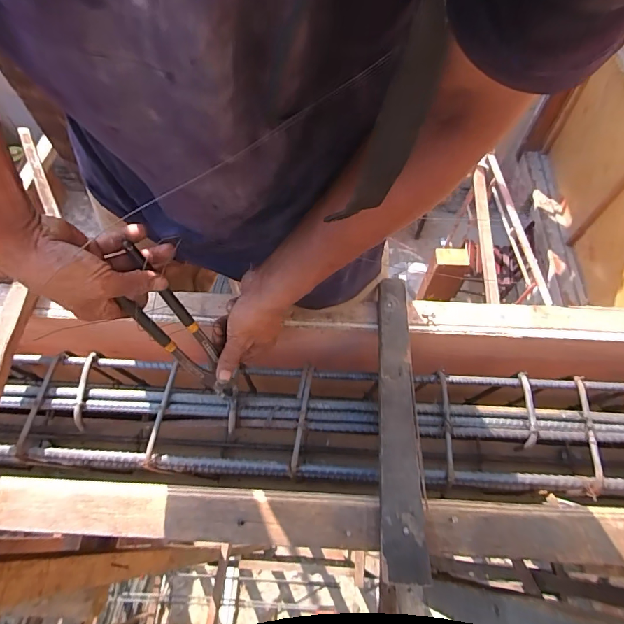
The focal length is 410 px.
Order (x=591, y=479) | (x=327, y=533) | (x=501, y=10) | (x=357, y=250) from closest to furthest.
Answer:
(x=501, y=10), (x=357, y=250), (x=327, y=533), (x=591, y=479)

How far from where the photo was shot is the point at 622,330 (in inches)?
21.11

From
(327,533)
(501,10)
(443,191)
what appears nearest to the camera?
(501,10)

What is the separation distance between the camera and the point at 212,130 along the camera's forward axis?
8.33 inches

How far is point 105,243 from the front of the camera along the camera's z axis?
0.404 meters

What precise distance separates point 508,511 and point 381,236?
33.5 cm

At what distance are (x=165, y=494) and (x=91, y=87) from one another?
0.410 meters

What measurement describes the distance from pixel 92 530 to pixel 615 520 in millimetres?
562

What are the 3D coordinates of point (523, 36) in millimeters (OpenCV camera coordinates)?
(94, -122, 181)

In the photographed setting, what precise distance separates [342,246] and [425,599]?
676 mm

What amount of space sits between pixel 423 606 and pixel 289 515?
17.77 inches

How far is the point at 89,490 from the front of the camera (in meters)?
0.457

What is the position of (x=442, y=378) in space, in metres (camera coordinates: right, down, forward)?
(0.171, 0.088, 0.534)

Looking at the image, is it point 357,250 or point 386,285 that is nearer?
point 357,250

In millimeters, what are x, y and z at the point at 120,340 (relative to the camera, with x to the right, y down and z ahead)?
(-302, 45, 641)

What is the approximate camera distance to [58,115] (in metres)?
0.592

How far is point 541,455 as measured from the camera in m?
0.825

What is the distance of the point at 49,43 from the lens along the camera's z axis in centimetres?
18.3

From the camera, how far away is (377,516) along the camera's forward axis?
439 millimetres

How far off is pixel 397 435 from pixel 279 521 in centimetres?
15.9

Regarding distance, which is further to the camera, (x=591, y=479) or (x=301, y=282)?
(x=591, y=479)

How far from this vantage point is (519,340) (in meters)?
0.559

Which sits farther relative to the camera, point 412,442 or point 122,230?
point 412,442
